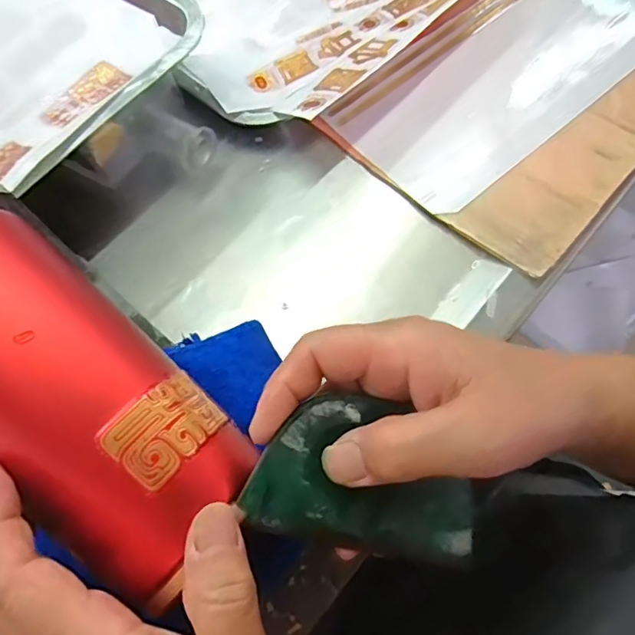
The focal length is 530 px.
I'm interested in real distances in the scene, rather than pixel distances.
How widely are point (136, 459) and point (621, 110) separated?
1.225ft

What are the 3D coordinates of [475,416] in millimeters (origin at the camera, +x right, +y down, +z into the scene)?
(55, 35, 187)

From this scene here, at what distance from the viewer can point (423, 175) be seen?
0.359 metres

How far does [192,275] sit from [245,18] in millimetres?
223

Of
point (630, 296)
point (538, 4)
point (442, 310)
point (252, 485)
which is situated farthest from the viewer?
point (630, 296)

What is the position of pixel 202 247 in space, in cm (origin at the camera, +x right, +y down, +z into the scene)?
(-7.7, -4.7, 36.0)

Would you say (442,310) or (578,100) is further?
(578,100)

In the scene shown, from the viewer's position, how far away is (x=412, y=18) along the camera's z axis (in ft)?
1.227

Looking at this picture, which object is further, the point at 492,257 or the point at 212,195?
the point at 212,195

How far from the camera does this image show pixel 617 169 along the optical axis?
0.344 metres

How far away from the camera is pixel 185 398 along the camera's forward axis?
0.710 feet

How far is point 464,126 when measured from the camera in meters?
0.372

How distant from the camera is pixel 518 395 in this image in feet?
0.630

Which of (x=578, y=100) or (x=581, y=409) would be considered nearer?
(x=581, y=409)

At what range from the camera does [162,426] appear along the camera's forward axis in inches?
7.95

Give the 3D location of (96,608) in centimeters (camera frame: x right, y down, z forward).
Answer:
(-7.3, 9.6, 17.6)

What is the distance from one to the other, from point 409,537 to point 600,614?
73 mm

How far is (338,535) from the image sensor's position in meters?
0.207

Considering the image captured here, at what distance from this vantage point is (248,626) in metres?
0.171

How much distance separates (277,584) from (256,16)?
406 mm

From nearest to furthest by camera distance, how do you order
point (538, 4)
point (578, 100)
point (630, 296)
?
point (578, 100) → point (538, 4) → point (630, 296)

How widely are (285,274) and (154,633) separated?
216mm

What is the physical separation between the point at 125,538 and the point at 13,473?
0.157 feet
